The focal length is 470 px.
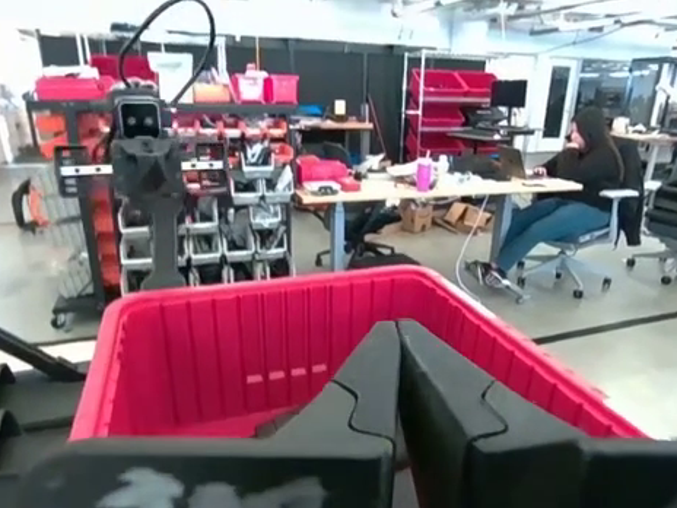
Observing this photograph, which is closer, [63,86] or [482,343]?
[482,343]

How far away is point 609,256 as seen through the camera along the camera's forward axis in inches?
152.34

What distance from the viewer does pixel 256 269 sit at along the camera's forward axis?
2.482m

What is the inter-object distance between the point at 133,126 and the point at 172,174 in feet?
0.281

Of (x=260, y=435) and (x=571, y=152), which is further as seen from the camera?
(x=571, y=152)

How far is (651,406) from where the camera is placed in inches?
79.83

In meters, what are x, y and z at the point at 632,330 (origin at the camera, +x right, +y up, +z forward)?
(1.703, -0.444, 2.686)

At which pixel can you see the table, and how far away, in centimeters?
(521,186), 290.8 centimeters

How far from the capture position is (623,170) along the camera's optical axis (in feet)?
9.993

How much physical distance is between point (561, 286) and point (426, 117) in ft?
9.014

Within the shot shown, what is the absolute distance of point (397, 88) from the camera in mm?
5188

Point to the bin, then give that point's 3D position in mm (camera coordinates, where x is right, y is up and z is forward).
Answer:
(346, 308), at (12, -79, 679)

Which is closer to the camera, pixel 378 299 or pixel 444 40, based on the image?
pixel 378 299

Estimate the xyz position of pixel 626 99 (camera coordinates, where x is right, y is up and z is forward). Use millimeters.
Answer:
(3356, 1793, 5424)

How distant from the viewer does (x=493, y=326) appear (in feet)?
1.774

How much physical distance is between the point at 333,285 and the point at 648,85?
6.201 meters

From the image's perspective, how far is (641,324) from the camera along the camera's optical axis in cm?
274.7

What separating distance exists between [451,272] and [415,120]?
8.059 ft

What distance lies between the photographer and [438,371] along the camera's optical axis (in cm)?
7.7
